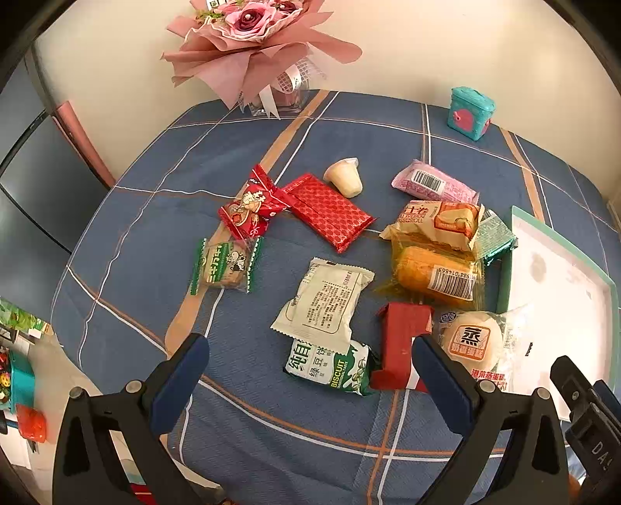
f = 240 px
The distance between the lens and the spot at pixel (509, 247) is 7.2 inches.
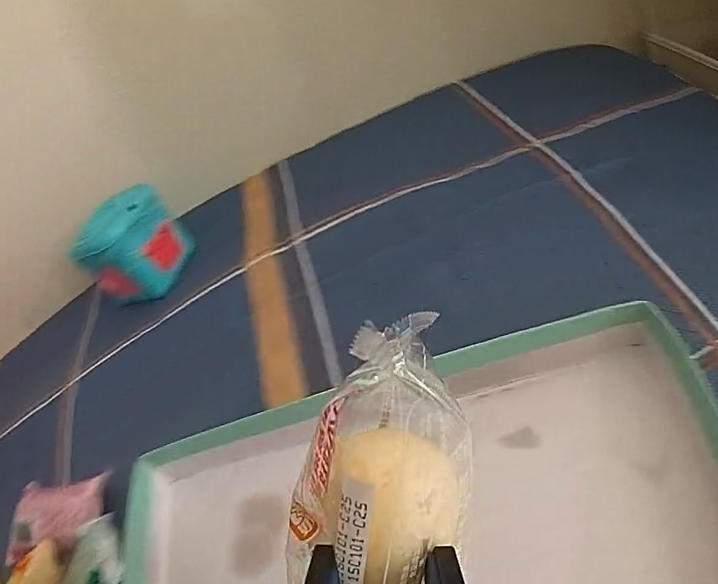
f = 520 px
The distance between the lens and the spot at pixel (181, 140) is 19.5 inches.
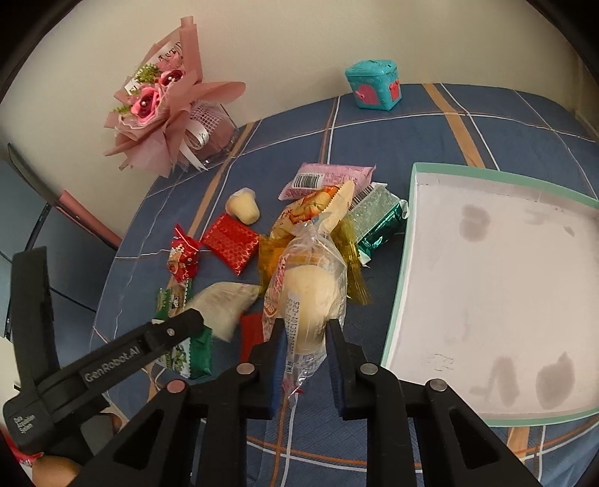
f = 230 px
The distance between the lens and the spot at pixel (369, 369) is 2.9 inches.
